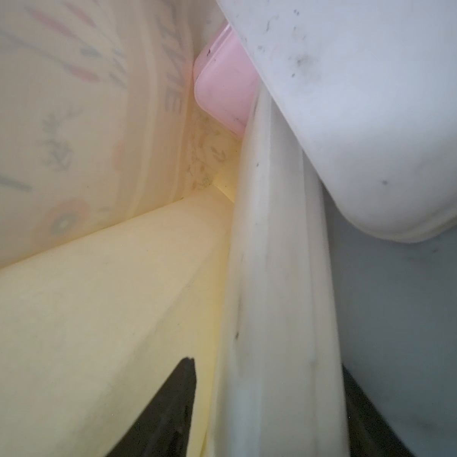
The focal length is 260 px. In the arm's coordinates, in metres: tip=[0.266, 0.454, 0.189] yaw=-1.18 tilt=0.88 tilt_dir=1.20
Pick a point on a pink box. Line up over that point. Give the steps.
Pink box: at (223, 90)
Spot straight below the gripper: (260, 371)
Gap right in the picture ≈ -0.051 m
Gap up in the picture ≈ 0.134 m
Picture right, in the arm's axes = (cos(yaw), sin(yaw)) = (cos(-1.18), sin(-1.18)) = (0.381, -0.925)
Picture up, in the arm's axes = (-sin(yaw), cos(yaw)) = (0.925, 0.381)
Move = gap right × picture right + gap up × picture up = -0.051 × (0.381, -0.925) + 0.134 × (0.925, 0.381) = (0.105, 0.098) m
Goal = tip + move = (0.266, 0.454) + (0.105, 0.098) = (0.371, 0.552) m
Distance to move = √(0.105² + 0.098²) = 0.144 m
Lined up before the move (within 0.02 m)? 0.144 ≥ 0.02, so no
